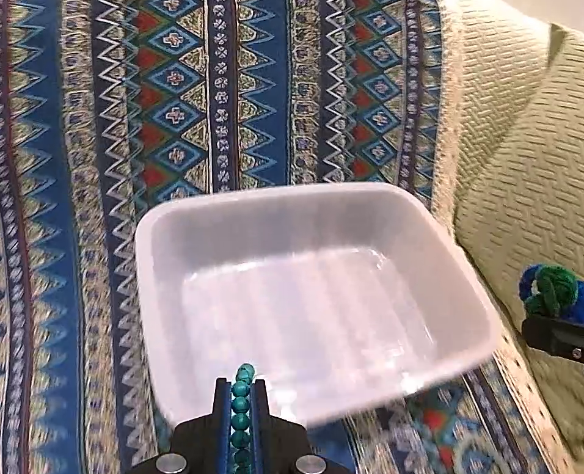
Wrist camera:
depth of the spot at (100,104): 28.5 cm
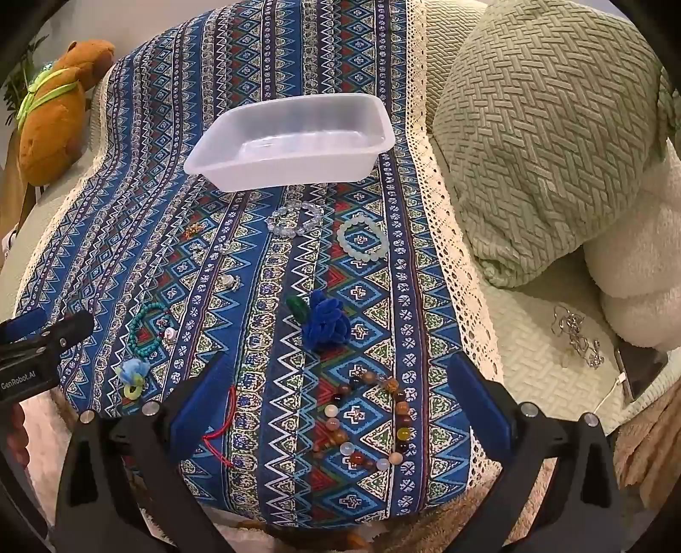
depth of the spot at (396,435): 16.9 cm
